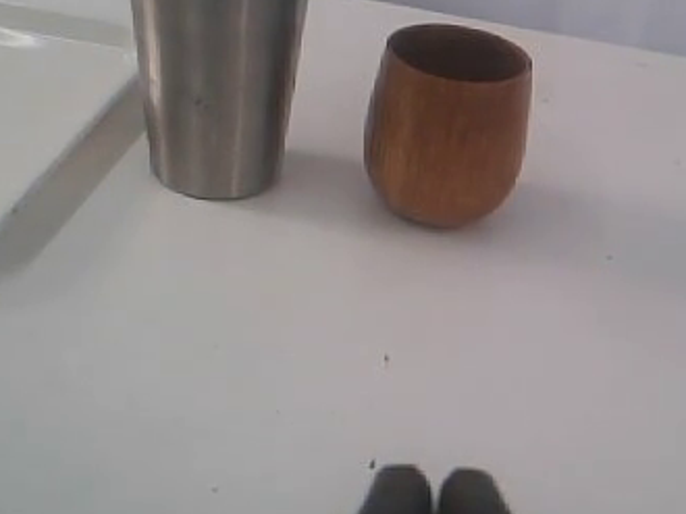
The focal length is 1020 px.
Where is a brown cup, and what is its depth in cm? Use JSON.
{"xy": [447, 123], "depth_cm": 44.9}
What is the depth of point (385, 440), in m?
0.37
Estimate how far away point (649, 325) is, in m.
0.45
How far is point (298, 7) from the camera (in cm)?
44.3
